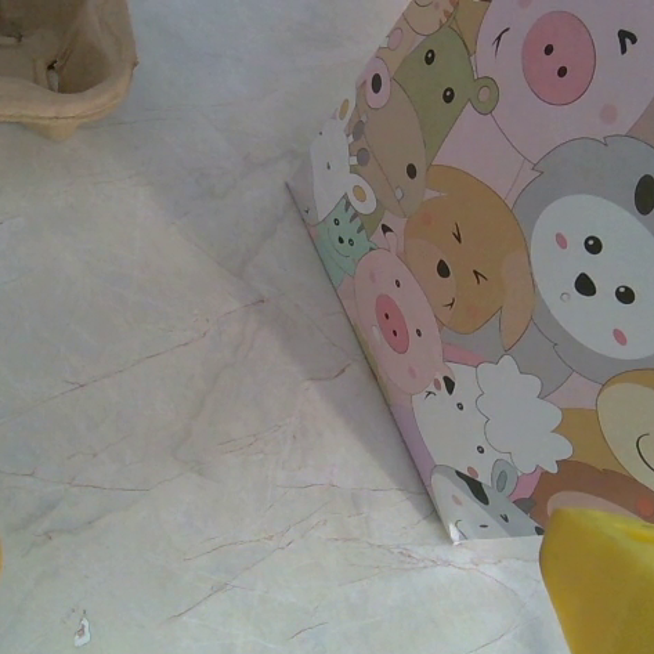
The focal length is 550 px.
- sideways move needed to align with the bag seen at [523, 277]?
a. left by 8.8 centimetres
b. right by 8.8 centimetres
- b
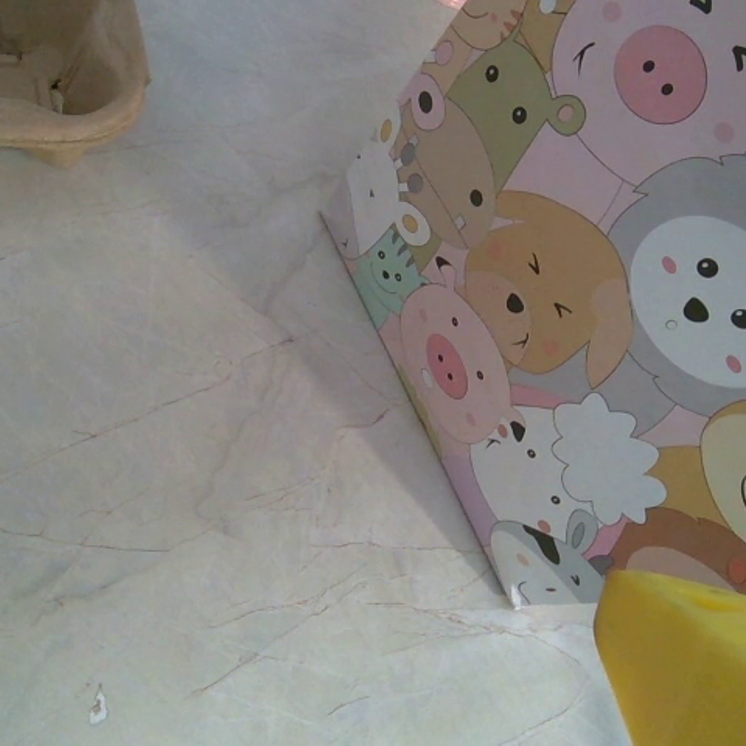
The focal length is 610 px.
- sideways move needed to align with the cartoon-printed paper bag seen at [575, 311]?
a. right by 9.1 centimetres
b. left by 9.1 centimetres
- a
